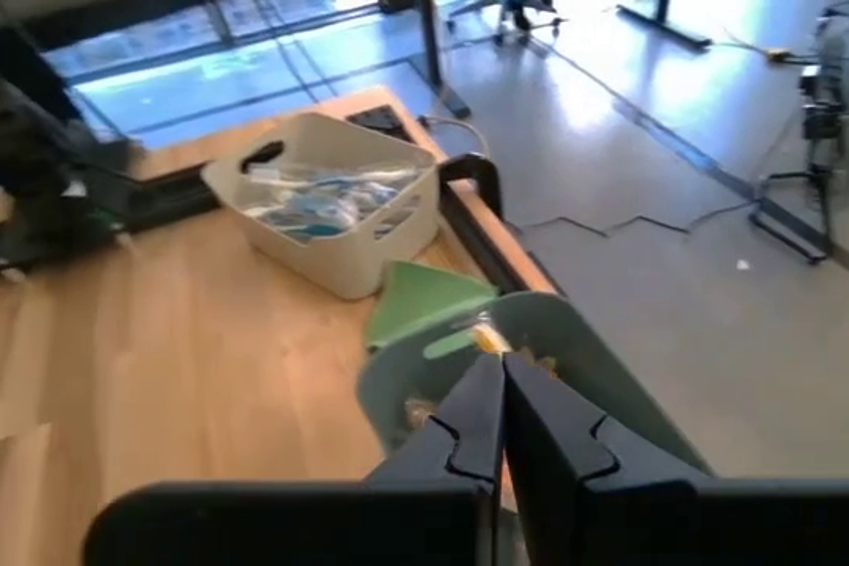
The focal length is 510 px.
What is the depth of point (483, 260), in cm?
45.2
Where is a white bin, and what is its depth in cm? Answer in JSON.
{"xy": [340, 260], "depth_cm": 41.1}
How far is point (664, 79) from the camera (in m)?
2.477
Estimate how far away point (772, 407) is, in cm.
124.0
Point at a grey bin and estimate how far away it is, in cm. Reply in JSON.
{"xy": [535, 316], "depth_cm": 32.8}
